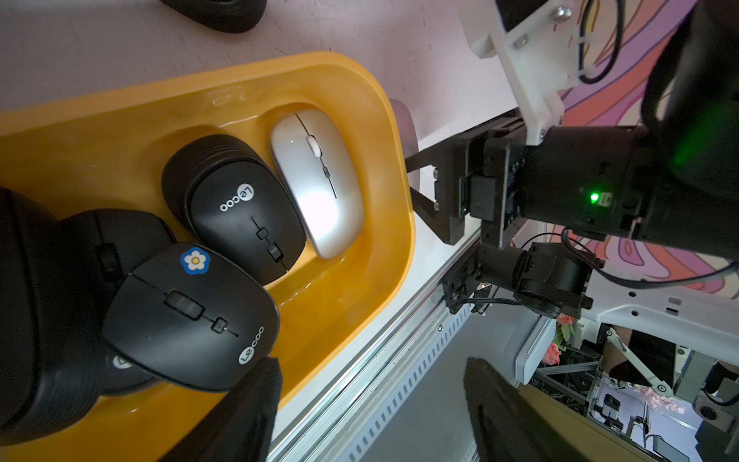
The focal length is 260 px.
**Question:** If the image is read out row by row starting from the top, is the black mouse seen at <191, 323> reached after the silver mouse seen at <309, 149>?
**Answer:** yes

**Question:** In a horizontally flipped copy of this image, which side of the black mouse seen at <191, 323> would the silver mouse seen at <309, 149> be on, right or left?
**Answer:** left

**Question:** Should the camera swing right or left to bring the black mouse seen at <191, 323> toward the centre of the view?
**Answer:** left

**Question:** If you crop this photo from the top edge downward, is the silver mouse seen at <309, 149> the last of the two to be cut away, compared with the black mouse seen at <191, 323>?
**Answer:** no

